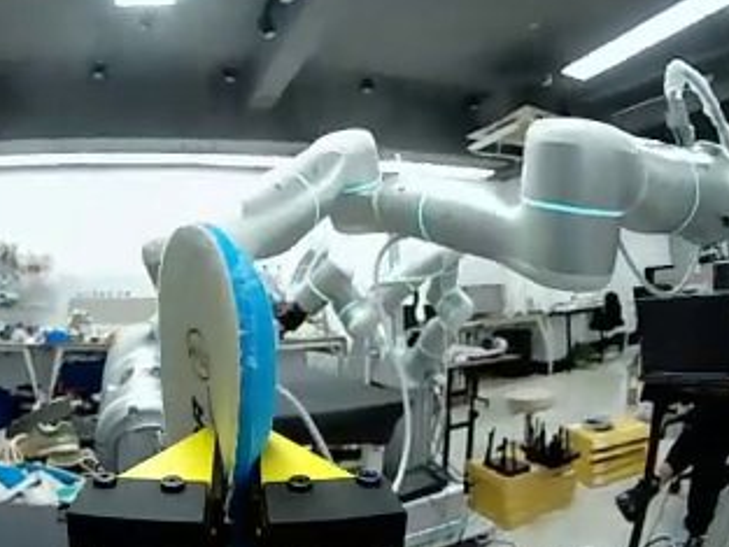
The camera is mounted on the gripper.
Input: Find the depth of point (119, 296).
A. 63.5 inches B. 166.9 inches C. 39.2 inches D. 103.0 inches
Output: B
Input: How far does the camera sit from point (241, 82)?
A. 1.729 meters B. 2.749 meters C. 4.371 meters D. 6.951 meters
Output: C
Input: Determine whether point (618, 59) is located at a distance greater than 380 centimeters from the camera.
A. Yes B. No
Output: B
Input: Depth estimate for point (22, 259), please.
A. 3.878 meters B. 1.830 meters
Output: A
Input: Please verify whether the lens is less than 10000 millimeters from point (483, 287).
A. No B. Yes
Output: B
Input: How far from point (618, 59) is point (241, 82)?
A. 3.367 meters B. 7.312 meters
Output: A
